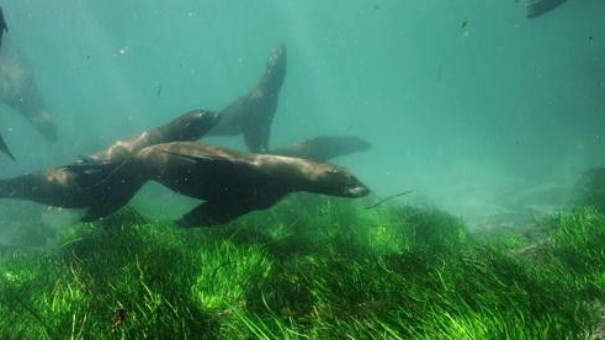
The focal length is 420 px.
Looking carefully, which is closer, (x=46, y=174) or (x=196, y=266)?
(x=196, y=266)

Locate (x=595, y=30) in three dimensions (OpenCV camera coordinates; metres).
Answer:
(49.71, -23.67, 69.64)

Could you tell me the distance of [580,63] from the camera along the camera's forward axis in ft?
123

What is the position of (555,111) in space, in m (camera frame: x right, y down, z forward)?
(22.05, -5.09, 35.99)

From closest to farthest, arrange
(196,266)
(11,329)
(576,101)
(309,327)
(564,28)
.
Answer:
(309,327)
(11,329)
(196,266)
(576,101)
(564,28)

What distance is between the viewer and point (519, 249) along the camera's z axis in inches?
238

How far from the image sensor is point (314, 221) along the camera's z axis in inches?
358

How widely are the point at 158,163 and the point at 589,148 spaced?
28.0 m

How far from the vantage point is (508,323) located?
2329 millimetres

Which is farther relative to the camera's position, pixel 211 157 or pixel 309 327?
pixel 211 157

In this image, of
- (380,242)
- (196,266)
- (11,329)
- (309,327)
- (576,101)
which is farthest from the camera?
(576,101)

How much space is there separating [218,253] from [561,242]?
4.16 meters

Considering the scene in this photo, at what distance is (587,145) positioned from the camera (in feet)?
86.8

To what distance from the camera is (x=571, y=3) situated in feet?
160

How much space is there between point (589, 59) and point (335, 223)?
33850 millimetres

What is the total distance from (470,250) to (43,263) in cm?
694

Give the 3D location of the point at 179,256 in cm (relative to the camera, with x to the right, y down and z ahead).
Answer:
(-137, 97, 475)

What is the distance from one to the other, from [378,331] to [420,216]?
24.1 ft

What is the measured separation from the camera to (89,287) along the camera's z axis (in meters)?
3.78

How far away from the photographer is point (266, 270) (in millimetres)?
4015

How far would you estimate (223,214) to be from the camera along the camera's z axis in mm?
5727

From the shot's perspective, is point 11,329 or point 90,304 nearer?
point 90,304

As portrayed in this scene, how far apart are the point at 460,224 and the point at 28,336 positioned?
330 inches
